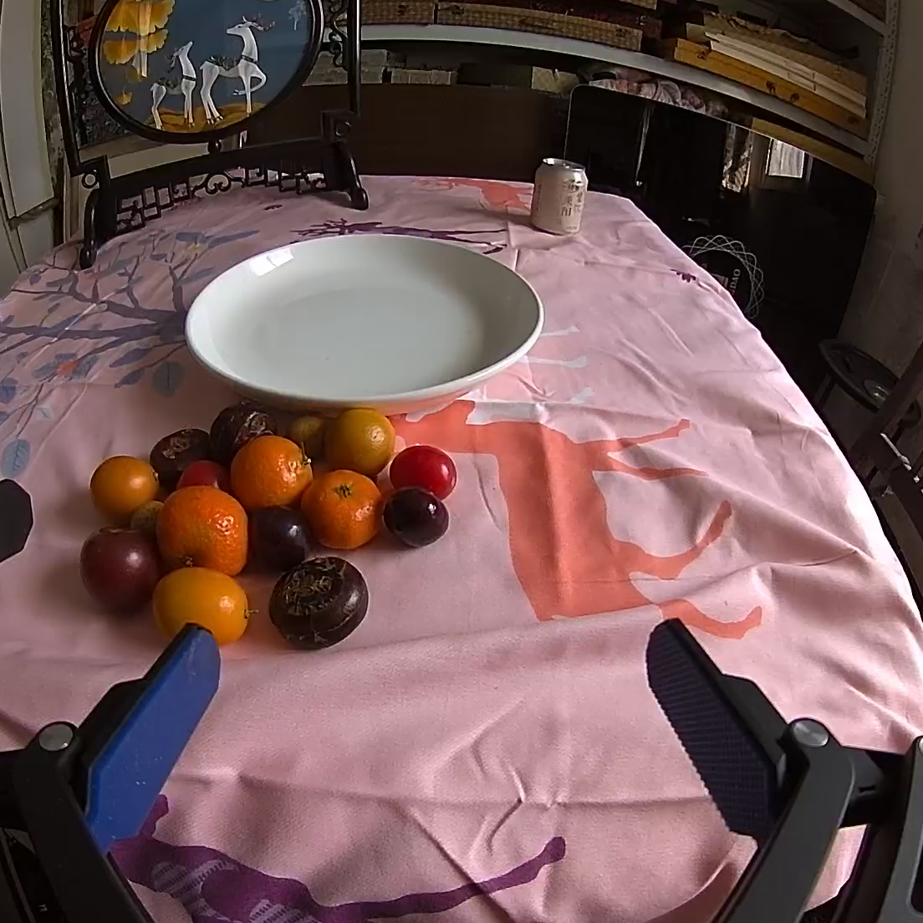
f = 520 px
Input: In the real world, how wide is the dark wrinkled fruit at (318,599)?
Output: 4 cm
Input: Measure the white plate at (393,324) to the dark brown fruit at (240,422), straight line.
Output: 17 cm
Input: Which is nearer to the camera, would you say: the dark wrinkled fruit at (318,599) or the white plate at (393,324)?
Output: The dark wrinkled fruit
